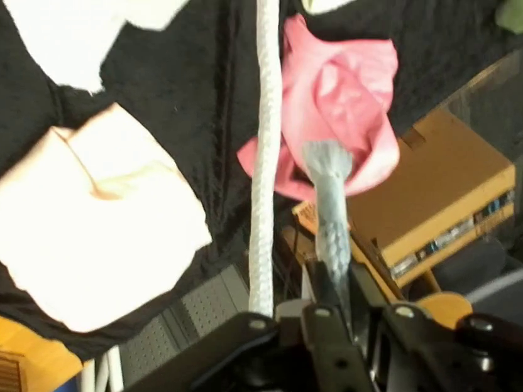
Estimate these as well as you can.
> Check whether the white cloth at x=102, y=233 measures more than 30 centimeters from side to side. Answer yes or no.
No.
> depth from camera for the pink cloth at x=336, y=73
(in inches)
It's roughly 18.9 inches from the lens.
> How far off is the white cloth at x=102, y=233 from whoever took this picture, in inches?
Its depth is about 18.9 inches.
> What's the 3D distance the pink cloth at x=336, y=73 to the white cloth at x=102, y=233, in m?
That's roughly 0.295 meters.
